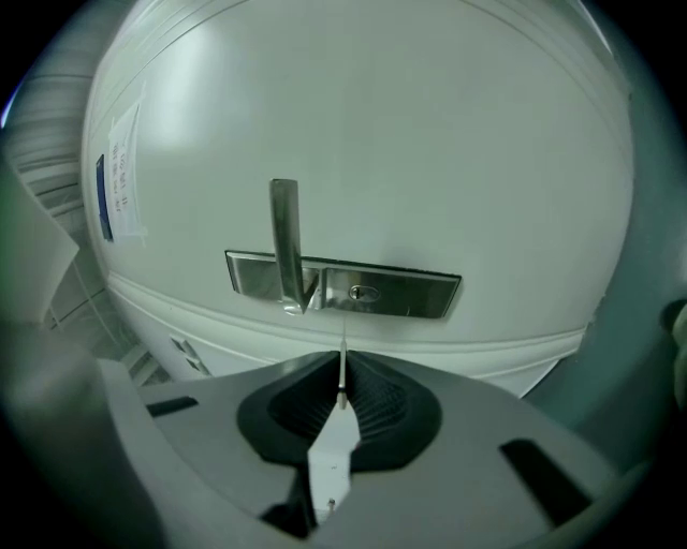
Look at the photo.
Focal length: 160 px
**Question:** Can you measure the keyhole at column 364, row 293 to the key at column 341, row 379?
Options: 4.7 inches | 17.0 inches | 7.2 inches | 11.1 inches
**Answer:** 4.7 inches

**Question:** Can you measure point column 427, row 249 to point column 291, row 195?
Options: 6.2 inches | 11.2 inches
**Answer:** 6.2 inches

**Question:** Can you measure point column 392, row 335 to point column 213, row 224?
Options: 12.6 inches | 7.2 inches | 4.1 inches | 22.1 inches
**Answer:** 12.6 inches

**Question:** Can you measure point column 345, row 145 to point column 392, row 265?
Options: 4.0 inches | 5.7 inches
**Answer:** 5.7 inches

